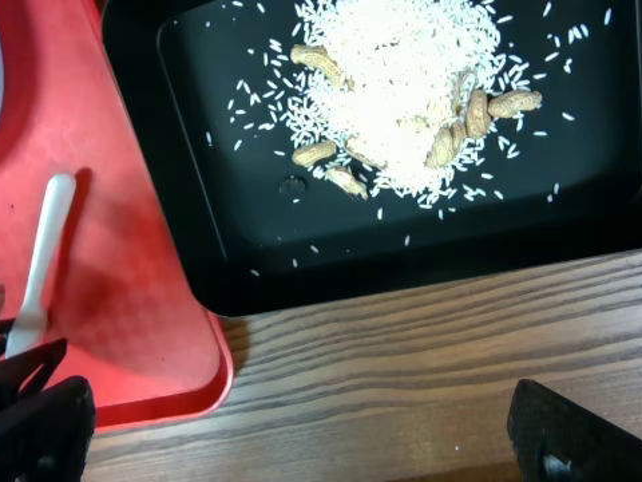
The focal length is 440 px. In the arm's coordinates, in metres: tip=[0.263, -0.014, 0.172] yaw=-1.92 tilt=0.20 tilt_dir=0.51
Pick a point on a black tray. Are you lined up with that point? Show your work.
Black tray: pixel (633, 159)
Where the gripper would land: (347, 211)
Gap right in the image ≈ 0.151 m
Gap up in the image ≈ 0.035 m
Image right, in the arm's axes = (cos(yaw), sin(yaw)) = (cos(-1.92), sin(-1.92)) = (-0.342, -0.940)
Image up, in the arm's axes = (-sin(yaw), cos(yaw)) = (0.940, -0.342)
Move = gap right × image right + gap up × image up = 0.151 × (-0.342, -0.940) + 0.035 × (0.940, -0.342) = (-0.019, -0.154) m
Goal = tip + move = (0.263, -0.014) + (-0.019, -0.154) = (0.244, -0.168) m
Length of the move = √((-0.019)² + (-0.154)²) = 0.155 m
Lined up (within 0.02 m)? 0.155 ≥ 0.02, so no
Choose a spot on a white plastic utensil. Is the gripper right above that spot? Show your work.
White plastic utensil: pixel (30, 326)
Where the gripper would land: (347, 211)
Gap right in the image ≈ -0.229 m
Gap up in the image ≈ -0.094 m
Image right, in the arm's axes = (cos(yaw), sin(yaw)) = (cos(-1.92), sin(-1.92)) = (-0.342, -0.940)
Image up, in the arm's axes = (-sin(yaw), cos(yaw)) = (0.940, -0.342)
Move = gap right × image right + gap up × image up = -0.229 × (-0.342, -0.940) + (-0.094) × (0.940, -0.342) = (-0.010, 0.247) m
Goal = tip + move = (0.263, -0.014) + (-0.010, 0.247) = (0.253, 0.233) m
Length of the move = √((-0.010)² + 0.247²) = 0.247 m
Lined up (within 0.02 m)? 0.247 ≥ 0.02, so no
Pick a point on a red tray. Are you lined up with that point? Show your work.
Red tray: pixel (149, 352)
Where the gripper would land: (347, 211)
Gap right in the image ≈ -0.144 m
Gap up in the image ≈ -0.115 m
Image right, in the arm's axes = (cos(yaw), sin(yaw)) = (cos(-1.92), sin(-1.92)) = (-0.342, -0.940)
Image up, in the arm's axes = (-sin(yaw), cos(yaw)) = (0.940, -0.342)
Move = gap right × image right + gap up × image up = -0.144 × (-0.342, -0.940) + (-0.115) × (0.940, -0.342) = (-0.059, 0.175) m
Goal = tip + move = (0.263, -0.014) + (-0.059, 0.175) = (0.204, 0.161) m
Length of the move = √((-0.059)² + 0.175²) = 0.185 m
Lined up (within 0.02 m)? 0.185 ≥ 0.02, so no
